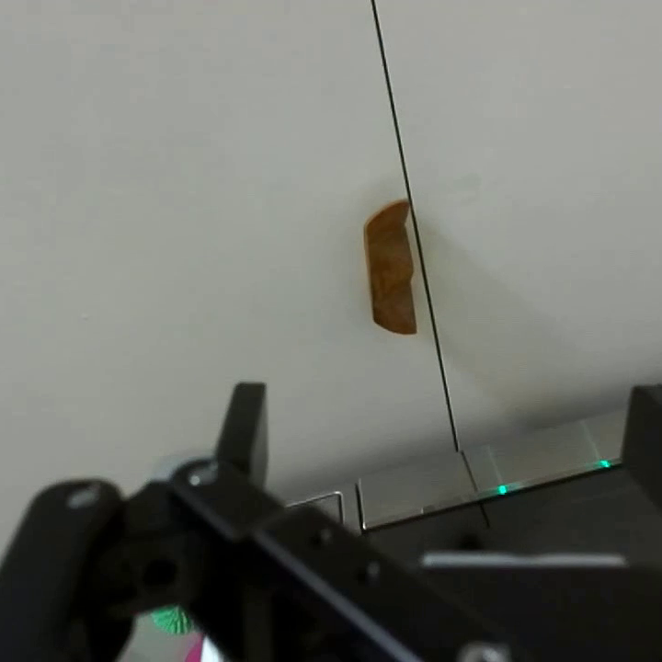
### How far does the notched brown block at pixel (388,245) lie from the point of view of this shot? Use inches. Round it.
14

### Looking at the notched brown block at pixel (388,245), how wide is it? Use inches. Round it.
1

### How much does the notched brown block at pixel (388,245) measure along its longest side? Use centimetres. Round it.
7

